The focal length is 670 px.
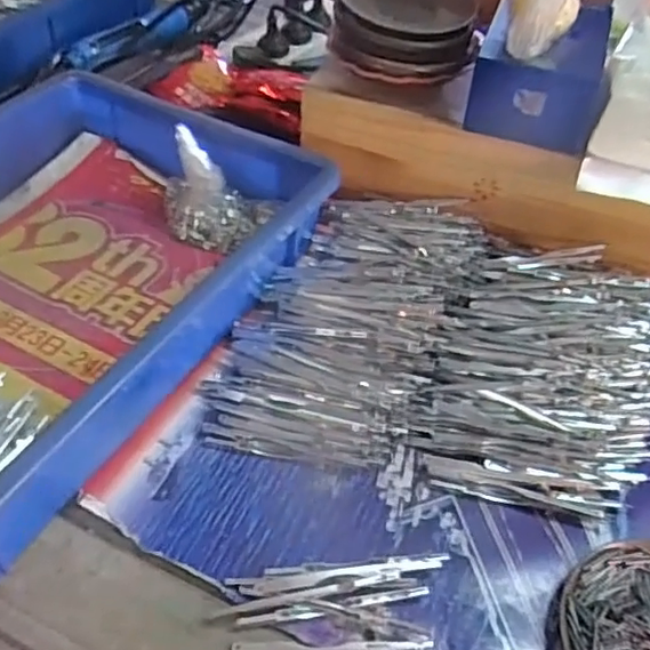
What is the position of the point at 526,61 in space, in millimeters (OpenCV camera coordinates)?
(145, -191, 492)

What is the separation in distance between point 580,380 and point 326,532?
20.0 centimetres

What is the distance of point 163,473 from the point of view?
0.419 metres

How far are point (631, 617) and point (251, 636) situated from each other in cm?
20.4

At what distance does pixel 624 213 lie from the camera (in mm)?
538

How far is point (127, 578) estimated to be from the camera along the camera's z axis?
37.3 centimetres

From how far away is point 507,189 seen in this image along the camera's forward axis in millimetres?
564

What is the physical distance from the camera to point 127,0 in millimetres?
828

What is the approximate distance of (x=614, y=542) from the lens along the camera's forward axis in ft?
1.298

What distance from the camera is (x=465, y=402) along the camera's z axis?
462 millimetres

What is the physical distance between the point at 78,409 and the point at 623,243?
1.451 ft

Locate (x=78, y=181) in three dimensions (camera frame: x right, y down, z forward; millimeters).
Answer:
(-226, -132, 618)

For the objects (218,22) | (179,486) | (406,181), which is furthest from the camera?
(218,22)

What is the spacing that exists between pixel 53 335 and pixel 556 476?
0.363m

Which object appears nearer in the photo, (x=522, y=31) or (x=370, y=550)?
(x=370, y=550)

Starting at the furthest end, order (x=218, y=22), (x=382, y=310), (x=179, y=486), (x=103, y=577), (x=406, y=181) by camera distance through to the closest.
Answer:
(x=218, y=22) > (x=406, y=181) > (x=382, y=310) > (x=179, y=486) > (x=103, y=577)

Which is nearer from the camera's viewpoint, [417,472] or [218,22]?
[417,472]

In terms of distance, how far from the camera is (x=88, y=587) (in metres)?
0.367

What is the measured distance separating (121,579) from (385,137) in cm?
40.4

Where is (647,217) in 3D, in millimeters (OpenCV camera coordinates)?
(252, -84, 529)

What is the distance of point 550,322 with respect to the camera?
0.496 meters

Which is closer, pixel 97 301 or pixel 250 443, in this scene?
pixel 250 443

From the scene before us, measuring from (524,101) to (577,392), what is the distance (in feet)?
0.722
